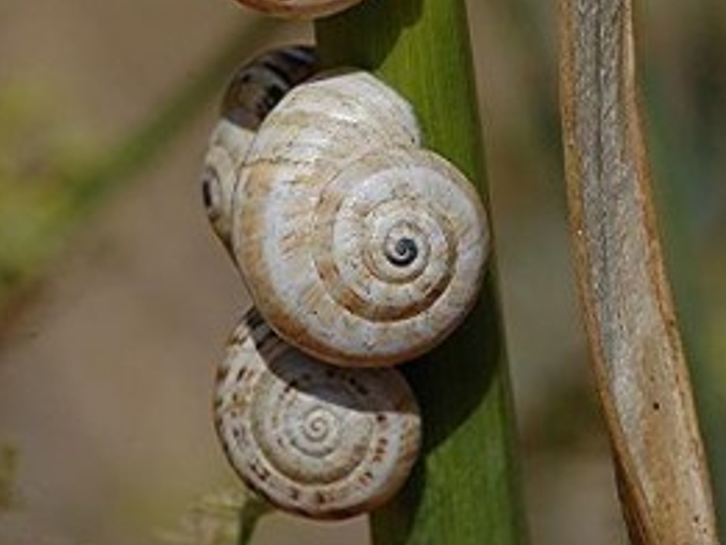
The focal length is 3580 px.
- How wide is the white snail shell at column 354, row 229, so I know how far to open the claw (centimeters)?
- 1.5 centimeters.
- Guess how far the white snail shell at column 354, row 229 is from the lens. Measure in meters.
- 0.222 meters.
